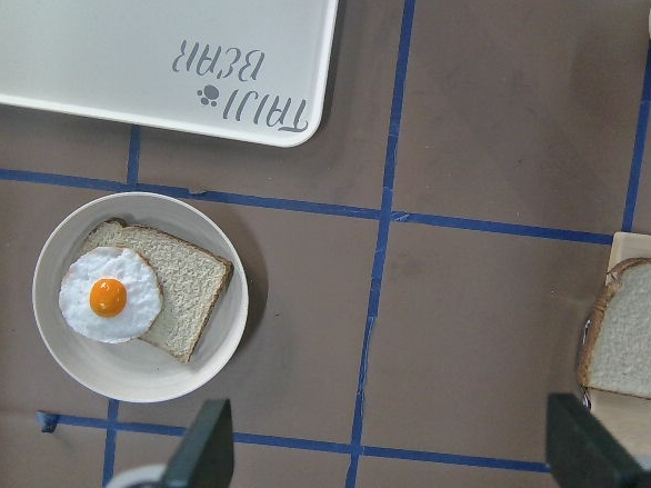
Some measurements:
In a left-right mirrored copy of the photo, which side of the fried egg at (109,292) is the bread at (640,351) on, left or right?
left
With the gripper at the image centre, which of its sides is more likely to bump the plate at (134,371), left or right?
left
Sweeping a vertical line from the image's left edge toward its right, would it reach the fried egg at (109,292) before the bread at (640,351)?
yes
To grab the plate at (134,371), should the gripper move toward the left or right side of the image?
left
